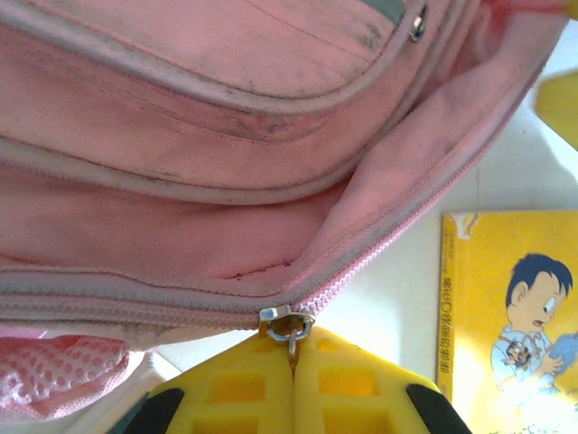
The z-distance from the camera to the spot at pixel [452, 211] is 8.5in.
The offset in depth of the spot at pixel [542, 209] relative to the spot at pixel [487, 234] is 1.3in.
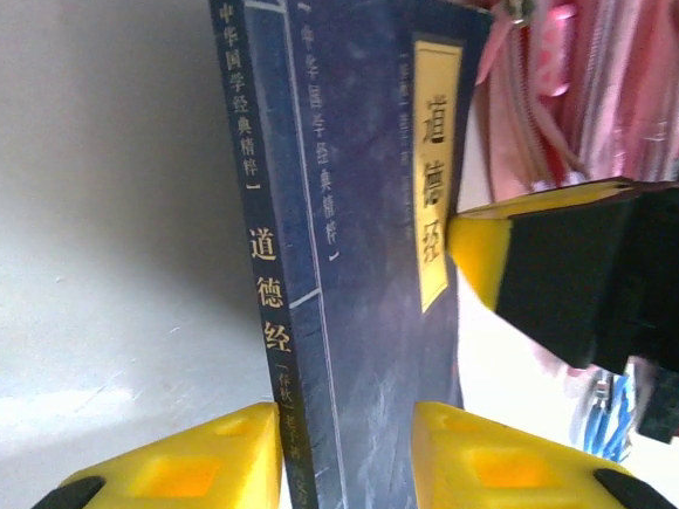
The z-distance from the camera to the spot at pixel [564, 414] is 15.9in.
The offset in depth of the spot at pixel [532, 80] relative to the spot at pixel [66, 88] is 3.3in.
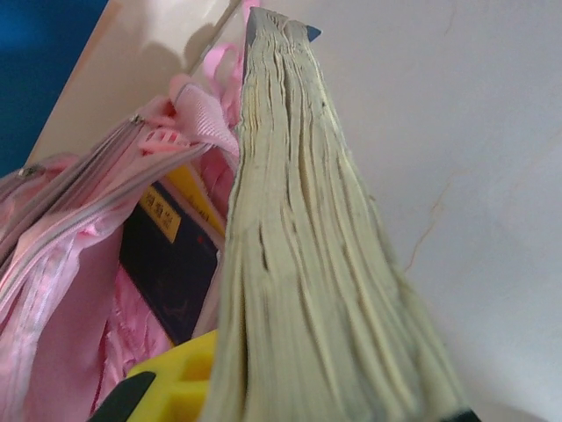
The z-distance from the camera to the spot at pixel [512, 106] is 9.7in.
